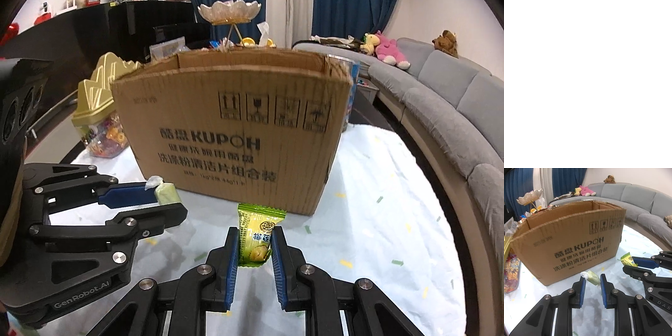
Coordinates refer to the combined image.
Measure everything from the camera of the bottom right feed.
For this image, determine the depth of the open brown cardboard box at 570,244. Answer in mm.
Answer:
135
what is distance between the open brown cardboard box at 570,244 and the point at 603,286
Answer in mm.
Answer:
87
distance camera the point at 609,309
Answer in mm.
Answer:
134
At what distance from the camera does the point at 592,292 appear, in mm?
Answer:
167
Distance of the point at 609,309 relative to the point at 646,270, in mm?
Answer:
115
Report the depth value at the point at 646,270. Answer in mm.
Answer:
90
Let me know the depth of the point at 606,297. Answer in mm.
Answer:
69
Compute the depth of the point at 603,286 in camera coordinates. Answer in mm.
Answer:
86
